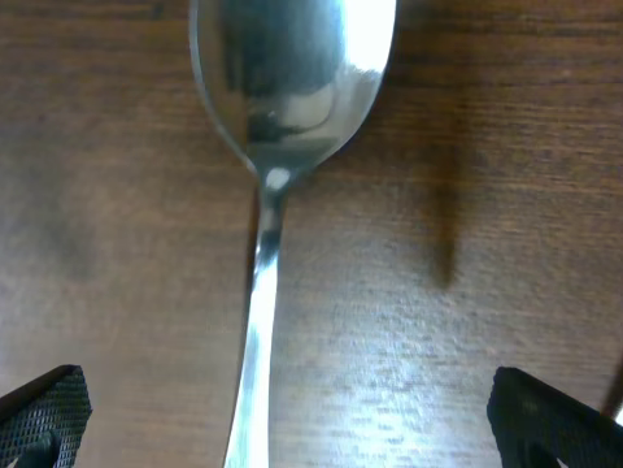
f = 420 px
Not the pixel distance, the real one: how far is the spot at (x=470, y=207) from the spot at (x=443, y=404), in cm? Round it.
Estimated: 6 cm.
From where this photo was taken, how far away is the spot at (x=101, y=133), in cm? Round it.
10 cm.
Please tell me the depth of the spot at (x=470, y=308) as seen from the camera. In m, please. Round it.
0.12 m.
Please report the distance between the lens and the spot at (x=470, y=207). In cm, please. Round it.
The depth is 11 cm.
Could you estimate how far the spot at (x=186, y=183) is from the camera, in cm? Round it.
It's about 11 cm away.
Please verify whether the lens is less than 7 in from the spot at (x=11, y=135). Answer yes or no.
Yes.
